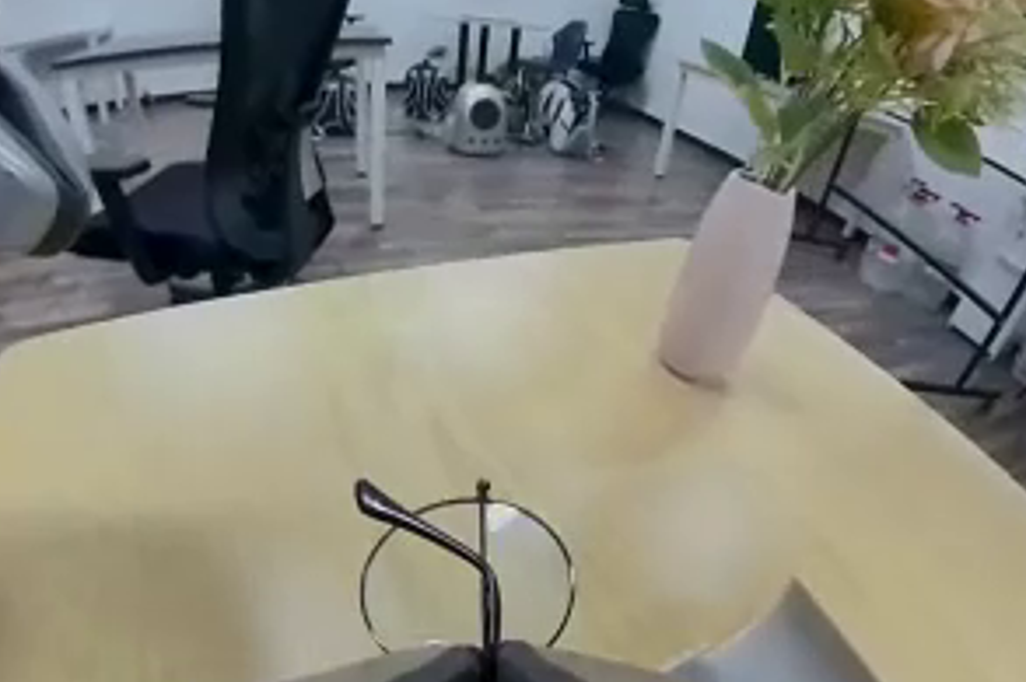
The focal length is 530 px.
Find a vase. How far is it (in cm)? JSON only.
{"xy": [737, 257], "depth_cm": 28.4}
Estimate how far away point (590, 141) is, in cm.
339.1
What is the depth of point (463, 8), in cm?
381.5
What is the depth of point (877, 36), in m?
0.156
